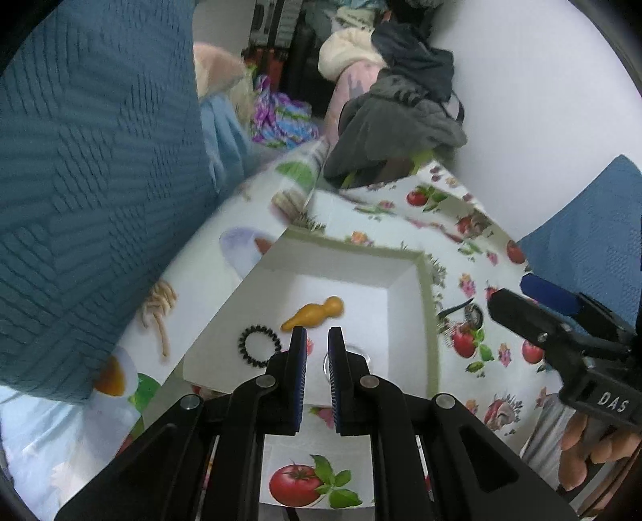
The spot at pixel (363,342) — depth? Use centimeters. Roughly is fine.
32 cm
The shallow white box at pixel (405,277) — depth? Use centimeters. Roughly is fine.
31 cm
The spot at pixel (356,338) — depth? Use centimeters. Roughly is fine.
32 cm
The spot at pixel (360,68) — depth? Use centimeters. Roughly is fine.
76 cm
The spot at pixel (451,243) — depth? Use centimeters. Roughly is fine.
47 cm
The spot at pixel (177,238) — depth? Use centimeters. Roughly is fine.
27 cm
